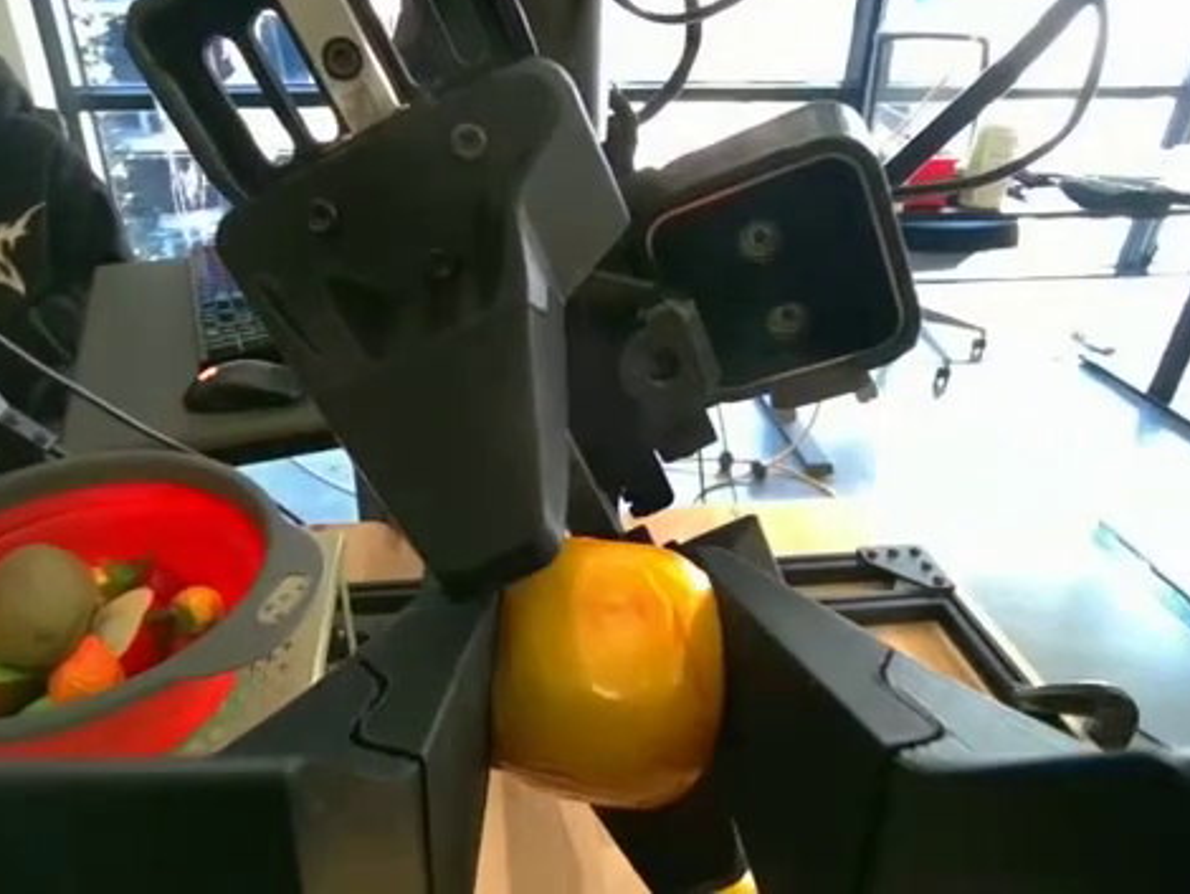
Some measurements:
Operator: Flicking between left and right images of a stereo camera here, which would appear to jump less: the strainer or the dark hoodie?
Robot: The dark hoodie
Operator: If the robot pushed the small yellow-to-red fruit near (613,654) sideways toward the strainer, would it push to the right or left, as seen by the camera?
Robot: Left
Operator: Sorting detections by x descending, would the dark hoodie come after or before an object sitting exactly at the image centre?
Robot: After
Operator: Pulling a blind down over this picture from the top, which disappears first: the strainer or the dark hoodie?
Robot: The dark hoodie
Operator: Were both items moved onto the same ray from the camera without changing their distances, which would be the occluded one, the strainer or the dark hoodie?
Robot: The dark hoodie
